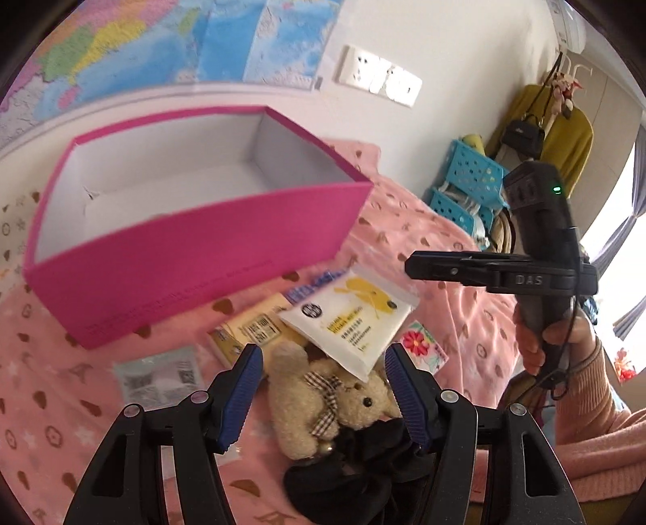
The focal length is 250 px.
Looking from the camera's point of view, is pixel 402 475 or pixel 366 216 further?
pixel 366 216

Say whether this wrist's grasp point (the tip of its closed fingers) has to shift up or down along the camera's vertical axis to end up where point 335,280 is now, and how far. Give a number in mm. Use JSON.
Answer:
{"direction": "up", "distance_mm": 37}

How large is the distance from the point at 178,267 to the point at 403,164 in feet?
2.12

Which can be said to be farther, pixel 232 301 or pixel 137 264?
pixel 232 301

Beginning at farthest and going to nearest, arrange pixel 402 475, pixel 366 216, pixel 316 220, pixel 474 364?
pixel 366 216 > pixel 474 364 > pixel 316 220 > pixel 402 475

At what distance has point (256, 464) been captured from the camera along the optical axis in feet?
0.38

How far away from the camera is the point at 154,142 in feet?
0.73

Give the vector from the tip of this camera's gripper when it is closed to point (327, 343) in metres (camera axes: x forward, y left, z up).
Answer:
(0.036, -0.003, -0.006)

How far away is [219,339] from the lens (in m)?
0.17

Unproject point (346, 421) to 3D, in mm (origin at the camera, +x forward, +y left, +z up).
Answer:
(147, -15, -92)

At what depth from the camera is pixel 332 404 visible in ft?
0.50

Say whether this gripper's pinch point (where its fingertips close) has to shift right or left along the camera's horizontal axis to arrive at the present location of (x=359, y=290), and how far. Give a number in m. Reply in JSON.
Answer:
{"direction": "right", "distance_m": 0.031}

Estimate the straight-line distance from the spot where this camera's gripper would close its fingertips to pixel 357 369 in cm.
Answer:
3.9

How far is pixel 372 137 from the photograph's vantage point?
0.48m

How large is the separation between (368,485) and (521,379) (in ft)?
3.96

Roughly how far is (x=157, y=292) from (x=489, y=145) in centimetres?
125.9

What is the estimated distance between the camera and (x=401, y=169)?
0.62 metres

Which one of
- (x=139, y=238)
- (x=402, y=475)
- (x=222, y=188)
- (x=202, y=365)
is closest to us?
(x=139, y=238)

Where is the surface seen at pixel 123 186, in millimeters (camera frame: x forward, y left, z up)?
(231, 266, 128)

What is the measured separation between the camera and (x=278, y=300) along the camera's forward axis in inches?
8.08

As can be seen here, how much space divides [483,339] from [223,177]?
404mm

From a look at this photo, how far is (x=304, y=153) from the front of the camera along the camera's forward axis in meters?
0.24

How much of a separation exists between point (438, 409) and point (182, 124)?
362 millimetres

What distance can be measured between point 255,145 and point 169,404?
1.104 feet

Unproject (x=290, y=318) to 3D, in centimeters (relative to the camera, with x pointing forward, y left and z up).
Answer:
(18.2, 2.4, -2.6)

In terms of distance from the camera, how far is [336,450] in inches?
5.34

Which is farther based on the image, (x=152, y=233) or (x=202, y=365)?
(x=202, y=365)
